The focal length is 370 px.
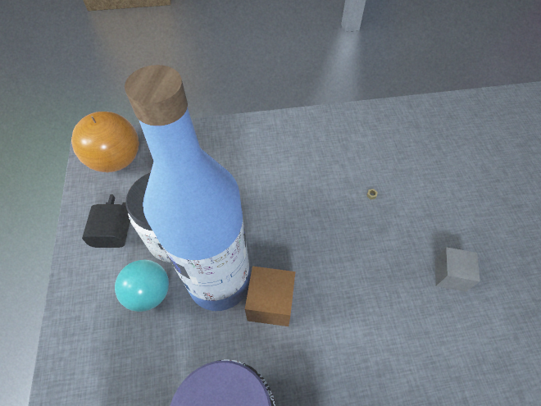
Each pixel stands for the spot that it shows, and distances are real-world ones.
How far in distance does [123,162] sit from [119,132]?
0.042m

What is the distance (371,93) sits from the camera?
1.742 m

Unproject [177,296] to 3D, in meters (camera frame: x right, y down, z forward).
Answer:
(-0.110, 0.111, 0.448)

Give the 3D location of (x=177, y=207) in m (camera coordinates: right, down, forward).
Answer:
(-0.065, 0.003, 0.263)

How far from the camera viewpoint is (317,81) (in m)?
1.786

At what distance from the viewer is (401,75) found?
181.0cm

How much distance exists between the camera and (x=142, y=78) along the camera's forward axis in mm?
204

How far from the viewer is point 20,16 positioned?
2.047 m

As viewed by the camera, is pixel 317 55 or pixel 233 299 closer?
pixel 233 299

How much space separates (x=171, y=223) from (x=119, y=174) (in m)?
0.311

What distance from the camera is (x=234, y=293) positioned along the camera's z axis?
0.407 meters

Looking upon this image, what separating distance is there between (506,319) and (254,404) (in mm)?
325

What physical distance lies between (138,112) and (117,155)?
32.1 centimetres

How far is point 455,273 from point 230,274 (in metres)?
0.258

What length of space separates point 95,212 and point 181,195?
265mm

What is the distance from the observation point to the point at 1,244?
134.0 centimetres

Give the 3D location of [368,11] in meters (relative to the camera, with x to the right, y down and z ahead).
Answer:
(0.556, -1.085, 2.093)

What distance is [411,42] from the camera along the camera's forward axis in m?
1.950

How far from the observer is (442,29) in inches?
79.21
